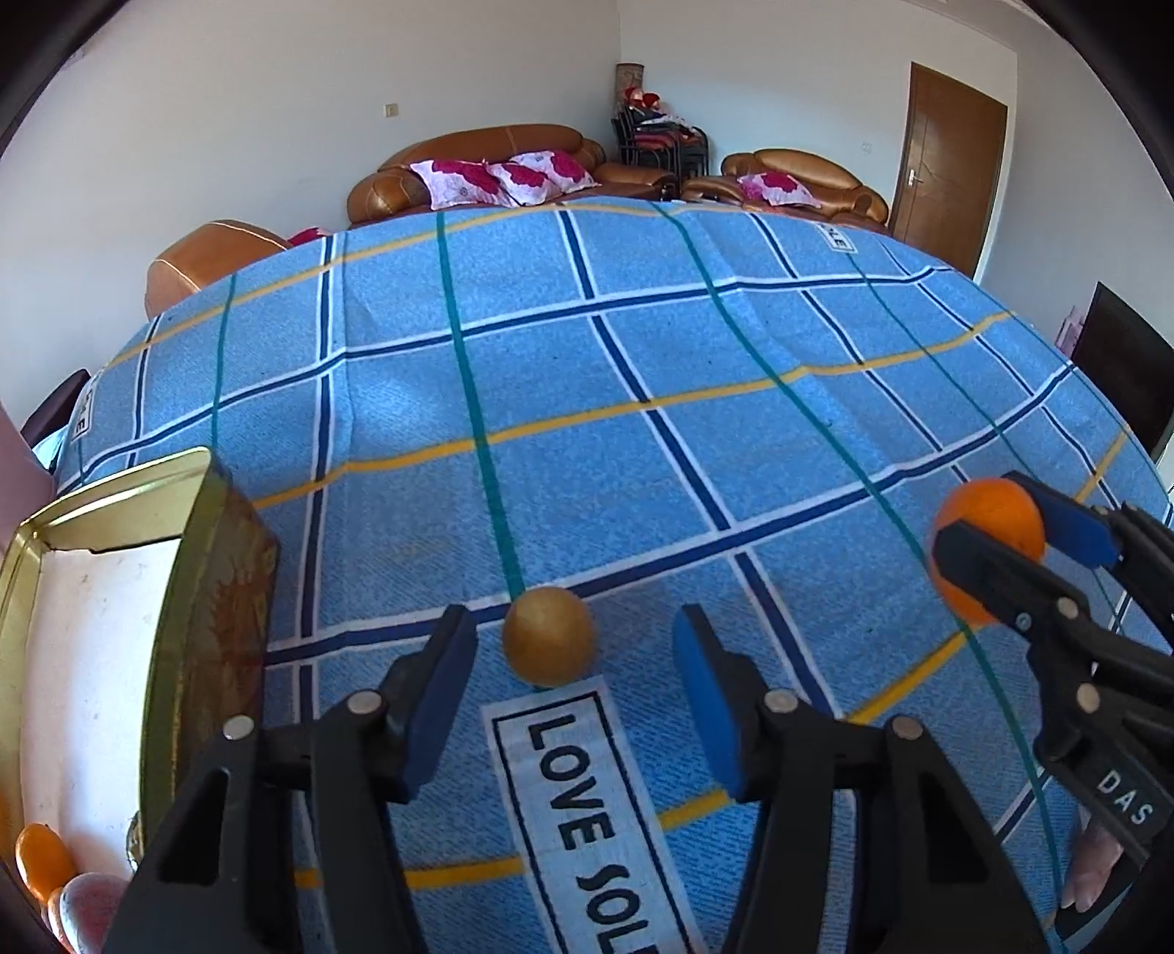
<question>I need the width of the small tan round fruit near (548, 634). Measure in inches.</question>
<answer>1.0 inches</answer>
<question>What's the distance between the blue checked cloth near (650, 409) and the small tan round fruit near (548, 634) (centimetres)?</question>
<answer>12.3 centimetres</answer>
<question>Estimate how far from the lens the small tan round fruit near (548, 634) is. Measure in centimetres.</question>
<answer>11.3 centimetres</answer>
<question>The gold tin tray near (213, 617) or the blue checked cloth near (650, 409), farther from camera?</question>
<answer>the blue checked cloth</answer>
